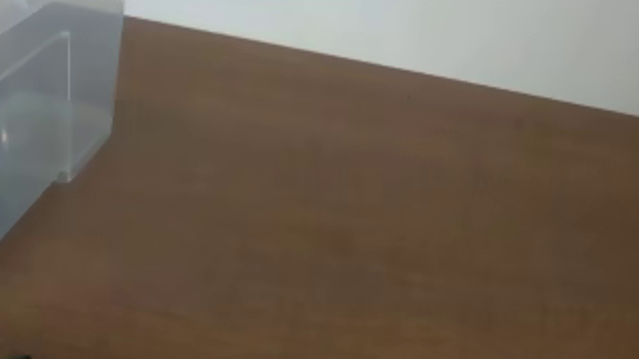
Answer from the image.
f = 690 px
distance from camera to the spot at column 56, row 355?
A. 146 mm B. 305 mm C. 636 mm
B.
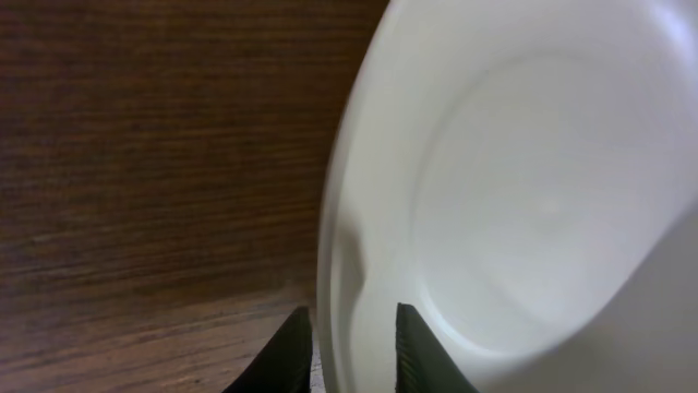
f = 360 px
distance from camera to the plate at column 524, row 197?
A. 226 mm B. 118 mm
B.
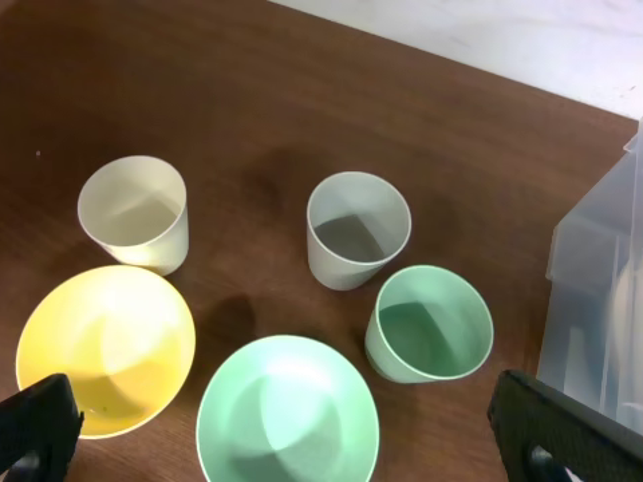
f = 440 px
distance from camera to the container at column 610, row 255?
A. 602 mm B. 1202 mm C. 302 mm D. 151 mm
C.
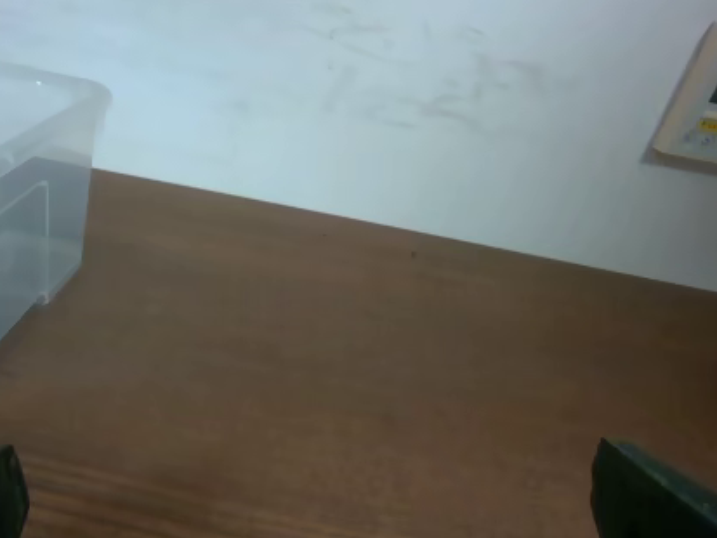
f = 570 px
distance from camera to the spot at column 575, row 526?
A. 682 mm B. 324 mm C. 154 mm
B.
